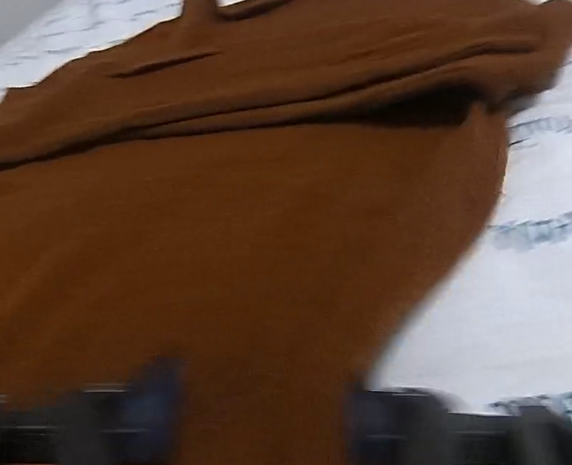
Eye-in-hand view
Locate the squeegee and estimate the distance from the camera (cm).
No squeegee in view, so I can't say.

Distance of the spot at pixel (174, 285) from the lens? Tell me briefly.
It's 19.9 centimetres away.

